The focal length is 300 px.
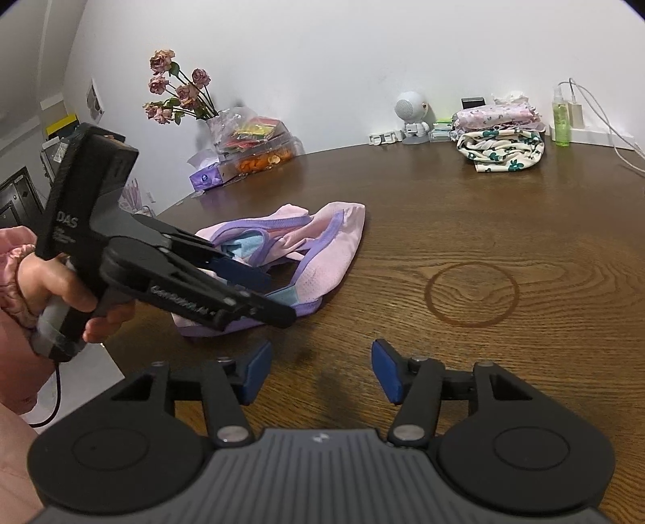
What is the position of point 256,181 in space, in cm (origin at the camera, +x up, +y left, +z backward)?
(25.4, 18.4, -79.9)

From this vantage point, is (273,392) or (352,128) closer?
(273,392)

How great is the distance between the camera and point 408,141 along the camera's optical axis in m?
0.68

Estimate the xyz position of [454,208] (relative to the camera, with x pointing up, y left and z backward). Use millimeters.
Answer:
(79, -162, -338)

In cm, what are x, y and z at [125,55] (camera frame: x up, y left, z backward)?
(127.6, 115.7, -111.2)

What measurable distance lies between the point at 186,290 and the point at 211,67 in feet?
3.87

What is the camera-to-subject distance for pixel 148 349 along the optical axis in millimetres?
290

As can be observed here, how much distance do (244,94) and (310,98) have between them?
0.29 meters

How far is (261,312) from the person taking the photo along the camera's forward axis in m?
0.19

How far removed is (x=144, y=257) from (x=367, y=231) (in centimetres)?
25.8

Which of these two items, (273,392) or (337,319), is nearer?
(273,392)

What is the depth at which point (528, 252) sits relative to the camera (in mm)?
229

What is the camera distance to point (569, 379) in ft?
0.41

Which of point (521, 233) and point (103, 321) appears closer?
point (103, 321)

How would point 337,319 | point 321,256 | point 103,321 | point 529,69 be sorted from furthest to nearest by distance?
point 529,69 → point 321,256 → point 337,319 → point 103,321

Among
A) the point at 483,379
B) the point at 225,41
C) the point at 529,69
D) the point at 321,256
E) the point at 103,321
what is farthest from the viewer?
the point at 225,41

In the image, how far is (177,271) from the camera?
162mm

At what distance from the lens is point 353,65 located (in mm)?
678

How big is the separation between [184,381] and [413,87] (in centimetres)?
79.5

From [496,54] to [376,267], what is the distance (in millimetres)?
616

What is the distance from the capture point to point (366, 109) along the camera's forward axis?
74.7cm

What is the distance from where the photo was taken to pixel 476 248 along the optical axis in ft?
0.85

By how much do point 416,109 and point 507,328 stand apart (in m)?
0.61
